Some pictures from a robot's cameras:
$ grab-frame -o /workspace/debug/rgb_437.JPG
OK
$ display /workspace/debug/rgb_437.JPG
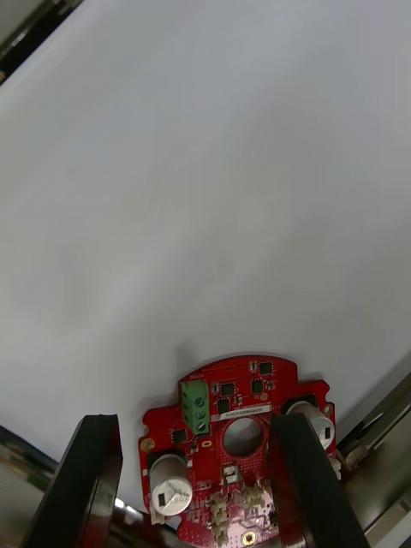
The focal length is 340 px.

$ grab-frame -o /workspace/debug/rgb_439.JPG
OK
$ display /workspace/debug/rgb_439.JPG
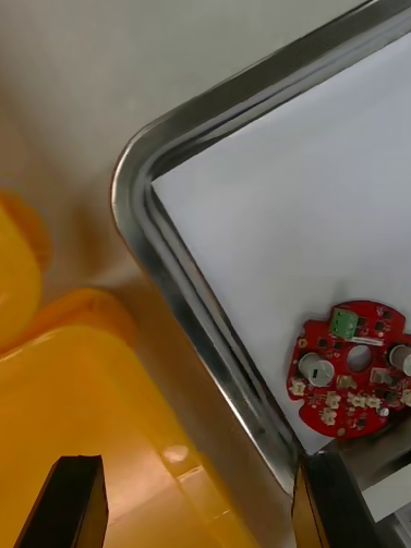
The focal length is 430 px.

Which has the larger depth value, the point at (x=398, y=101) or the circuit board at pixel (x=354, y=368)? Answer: The circuit board at pixel (x=354, y=368) is the farther one.
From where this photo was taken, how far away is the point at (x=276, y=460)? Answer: Around 26.0 centimetres.
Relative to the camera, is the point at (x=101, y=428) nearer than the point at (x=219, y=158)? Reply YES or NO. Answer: NO
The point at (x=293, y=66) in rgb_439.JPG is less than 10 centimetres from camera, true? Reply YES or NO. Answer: NO
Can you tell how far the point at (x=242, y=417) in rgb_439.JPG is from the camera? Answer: Around 24.2 centimetres.
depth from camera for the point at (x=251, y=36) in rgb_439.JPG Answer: 21.3 centimetres or so.
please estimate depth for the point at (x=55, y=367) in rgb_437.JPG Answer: I'd estimate 13.0 centimetres.
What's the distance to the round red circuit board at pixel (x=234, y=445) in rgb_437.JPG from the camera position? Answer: It's roughly 15.1 centimetres from the lens.
